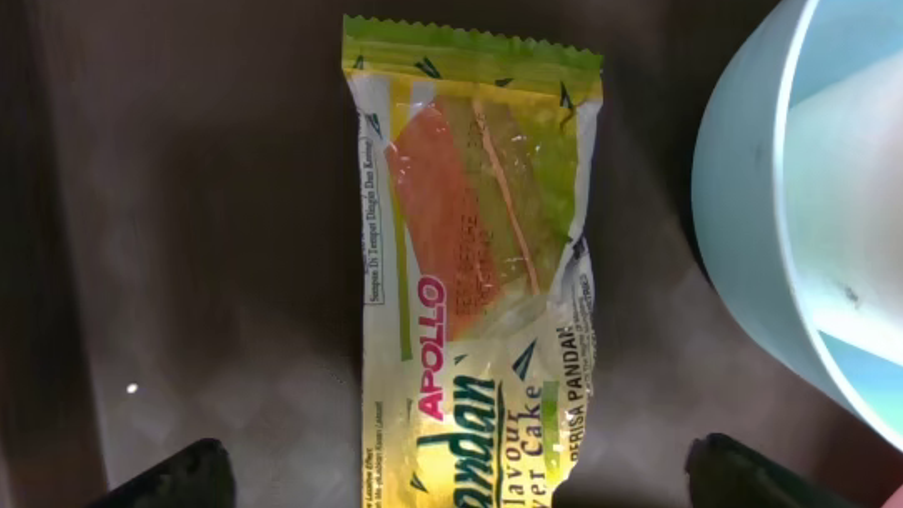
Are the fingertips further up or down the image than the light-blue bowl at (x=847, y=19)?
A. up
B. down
B
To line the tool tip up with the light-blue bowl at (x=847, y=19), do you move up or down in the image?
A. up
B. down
A
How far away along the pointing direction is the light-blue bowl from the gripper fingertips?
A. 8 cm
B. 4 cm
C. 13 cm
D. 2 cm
A
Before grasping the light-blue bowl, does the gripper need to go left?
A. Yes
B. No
B
